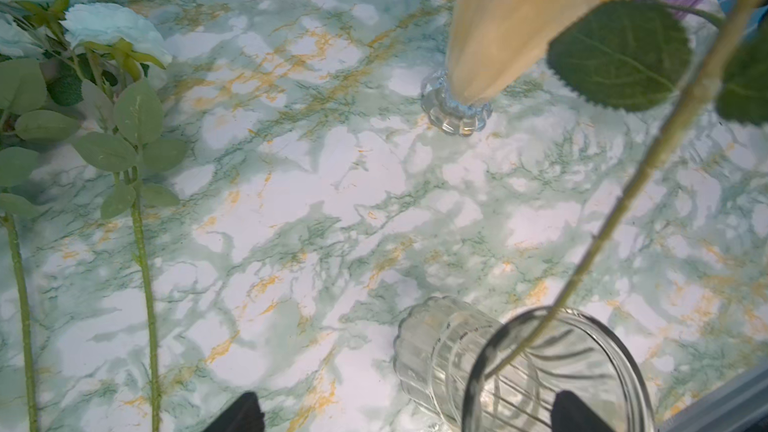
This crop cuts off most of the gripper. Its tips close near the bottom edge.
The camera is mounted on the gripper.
left or right from the fingertips to the green stem located at (5,220)	Left.
forward distance from fingertips along the gripper's axis to the green stem located at (5,220)	20.1 cm.
